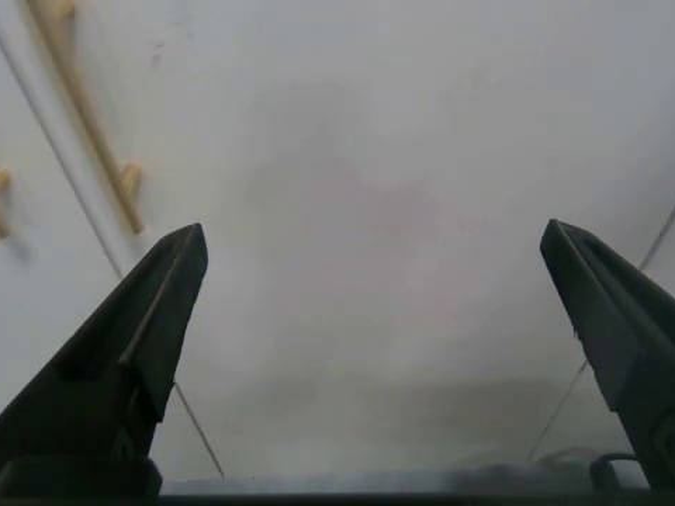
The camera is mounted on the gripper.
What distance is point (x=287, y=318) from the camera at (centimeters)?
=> 36.4 cm
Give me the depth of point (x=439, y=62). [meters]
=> 0.227 m
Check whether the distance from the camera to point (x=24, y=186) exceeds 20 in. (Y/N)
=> N
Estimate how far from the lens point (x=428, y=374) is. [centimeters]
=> 43.6 cm
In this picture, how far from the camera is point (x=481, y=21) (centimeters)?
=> 21.4 cm
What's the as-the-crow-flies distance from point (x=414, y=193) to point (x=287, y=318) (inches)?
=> 5.9 in
